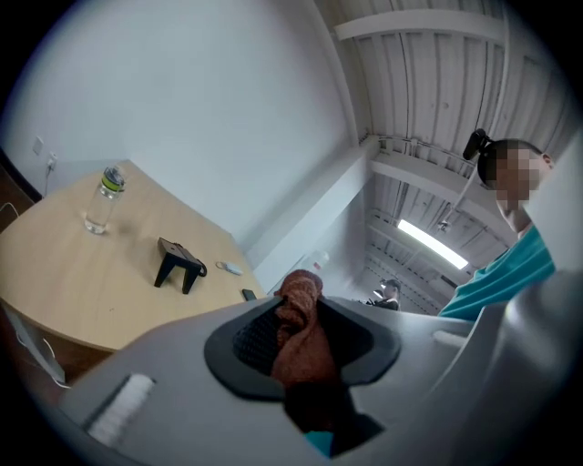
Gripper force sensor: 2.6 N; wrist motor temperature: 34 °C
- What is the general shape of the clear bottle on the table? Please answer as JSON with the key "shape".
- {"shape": "cylindrical"}
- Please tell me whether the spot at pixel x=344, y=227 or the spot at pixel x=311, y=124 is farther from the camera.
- The spot at pixel x=344, y=227
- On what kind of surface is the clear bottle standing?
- A light wooden table
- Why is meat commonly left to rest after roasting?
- Resting allows the juices to redistribute, so that the meat stays moist when it is carved.
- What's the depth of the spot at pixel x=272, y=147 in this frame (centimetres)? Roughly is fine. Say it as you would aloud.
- One hundred one centimetres
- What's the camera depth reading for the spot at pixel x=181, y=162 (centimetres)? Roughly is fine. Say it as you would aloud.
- Sixty-nine centimetres
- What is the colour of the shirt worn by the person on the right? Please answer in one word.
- Teal
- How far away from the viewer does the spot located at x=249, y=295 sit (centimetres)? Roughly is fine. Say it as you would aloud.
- Fifty-eight centimetres
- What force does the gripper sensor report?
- 2.6 N
